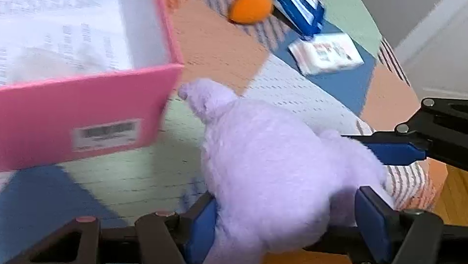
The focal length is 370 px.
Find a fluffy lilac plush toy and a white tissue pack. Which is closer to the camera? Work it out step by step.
Fluffy lilac plush toy: pixel (278, 181), depth ~ 14.0 cm
White tissue pack: pixel (326, 52), depth ~ 41.0 cm
Compare the depths: 14.0 < 41.0
Answer: fluffy lilac plush toy
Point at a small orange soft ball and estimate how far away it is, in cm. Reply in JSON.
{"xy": [251, 5], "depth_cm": 38.8}
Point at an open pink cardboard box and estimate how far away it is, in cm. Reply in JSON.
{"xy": [39, 122], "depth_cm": 18.2}
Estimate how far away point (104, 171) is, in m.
0.253
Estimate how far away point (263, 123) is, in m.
0.156
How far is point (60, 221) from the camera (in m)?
0.217
